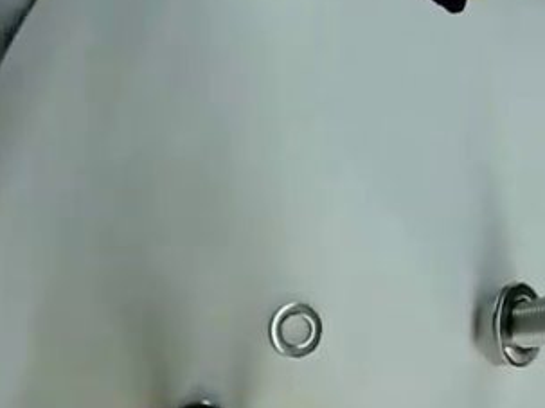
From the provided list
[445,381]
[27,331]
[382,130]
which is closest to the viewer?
[27,331]

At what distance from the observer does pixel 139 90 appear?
0.149 meters

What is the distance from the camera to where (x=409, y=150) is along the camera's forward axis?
167 millimetres

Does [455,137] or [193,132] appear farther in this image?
[455,137]

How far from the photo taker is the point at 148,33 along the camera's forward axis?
0.162 m

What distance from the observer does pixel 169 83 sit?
0.153 metres

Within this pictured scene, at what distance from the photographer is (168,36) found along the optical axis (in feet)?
0.533

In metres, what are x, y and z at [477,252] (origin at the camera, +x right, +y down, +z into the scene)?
(0.096, 0.018, 0.158)

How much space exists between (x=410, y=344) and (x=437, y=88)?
0.131 m

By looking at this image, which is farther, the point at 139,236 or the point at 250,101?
the point at 250,101

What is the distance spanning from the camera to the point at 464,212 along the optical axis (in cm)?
16.3

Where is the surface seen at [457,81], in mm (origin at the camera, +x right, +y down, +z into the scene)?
(110, -72, 195)

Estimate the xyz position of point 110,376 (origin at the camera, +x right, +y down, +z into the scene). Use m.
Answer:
(-0.052, 0.057, 0.109)

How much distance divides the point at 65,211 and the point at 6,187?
29 millimetres

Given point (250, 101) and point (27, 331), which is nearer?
point (27, 331)

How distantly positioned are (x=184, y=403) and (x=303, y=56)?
15.6 cm

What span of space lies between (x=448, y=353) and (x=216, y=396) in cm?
9.6

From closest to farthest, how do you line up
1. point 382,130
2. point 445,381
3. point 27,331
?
point 27,331
point 445,381
point 382,130

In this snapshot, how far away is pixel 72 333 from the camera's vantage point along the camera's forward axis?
0.111 meters

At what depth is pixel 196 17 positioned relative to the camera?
0.559 feet

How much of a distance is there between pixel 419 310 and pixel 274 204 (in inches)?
2.84

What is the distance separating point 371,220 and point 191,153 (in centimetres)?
7.5

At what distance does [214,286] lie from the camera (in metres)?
0.128
